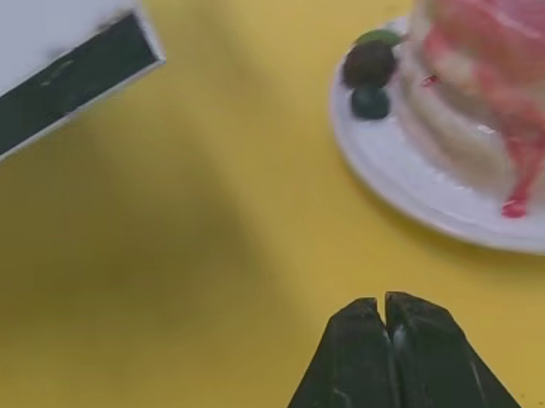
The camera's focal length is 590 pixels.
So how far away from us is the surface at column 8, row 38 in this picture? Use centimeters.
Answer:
12 centimeters
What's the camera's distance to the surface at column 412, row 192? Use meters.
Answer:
0.19 meters
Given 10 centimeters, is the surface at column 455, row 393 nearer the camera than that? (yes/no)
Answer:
yes
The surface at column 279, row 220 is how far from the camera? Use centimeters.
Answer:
19 centimeters
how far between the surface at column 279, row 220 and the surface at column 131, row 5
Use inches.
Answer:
4 inches
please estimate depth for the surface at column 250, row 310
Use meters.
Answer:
0.17 meters
